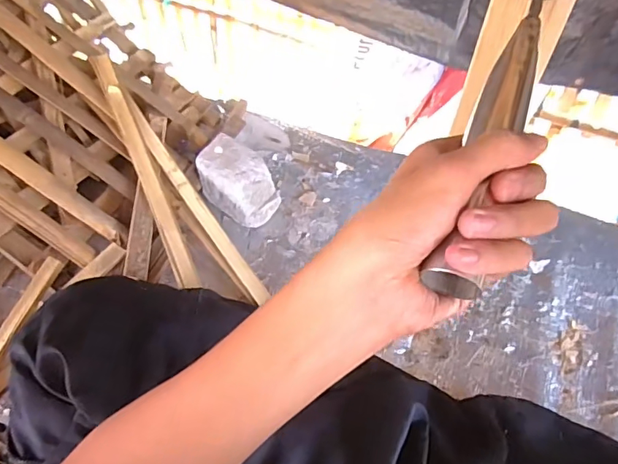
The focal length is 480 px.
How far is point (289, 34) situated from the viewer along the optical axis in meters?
1.630

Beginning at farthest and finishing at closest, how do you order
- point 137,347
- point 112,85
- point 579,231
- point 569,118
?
point 569,118
point 579,231
point 112,85
point 137,347

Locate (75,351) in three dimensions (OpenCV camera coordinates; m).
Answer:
(-0.232, 0.118, 0.460)

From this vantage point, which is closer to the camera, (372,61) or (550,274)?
(550,274)

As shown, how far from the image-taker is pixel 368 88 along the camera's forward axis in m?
1.547

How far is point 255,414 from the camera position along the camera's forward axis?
0.888ft

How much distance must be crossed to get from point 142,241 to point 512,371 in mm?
587

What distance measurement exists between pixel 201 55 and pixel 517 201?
1.921 metres

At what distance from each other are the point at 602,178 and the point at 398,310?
1562 mm

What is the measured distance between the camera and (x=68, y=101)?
0.827 m

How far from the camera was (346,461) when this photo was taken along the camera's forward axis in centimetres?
49.5

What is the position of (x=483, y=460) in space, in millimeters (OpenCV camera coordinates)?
(194, 257, 552)

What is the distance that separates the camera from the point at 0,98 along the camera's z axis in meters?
0.758

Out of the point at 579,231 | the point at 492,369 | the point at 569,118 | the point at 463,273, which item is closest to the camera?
the point at 463,273

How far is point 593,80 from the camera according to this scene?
1.236m

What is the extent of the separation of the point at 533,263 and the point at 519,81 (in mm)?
630

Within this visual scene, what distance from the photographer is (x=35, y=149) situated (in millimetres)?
781

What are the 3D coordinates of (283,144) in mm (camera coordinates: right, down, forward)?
(-56, -183, 1015)

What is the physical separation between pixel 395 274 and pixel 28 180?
26.77 inches

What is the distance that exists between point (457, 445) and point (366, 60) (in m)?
1.192

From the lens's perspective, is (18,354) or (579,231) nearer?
(18,354)

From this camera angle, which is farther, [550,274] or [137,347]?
[550,274]

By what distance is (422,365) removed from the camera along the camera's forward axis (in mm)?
730
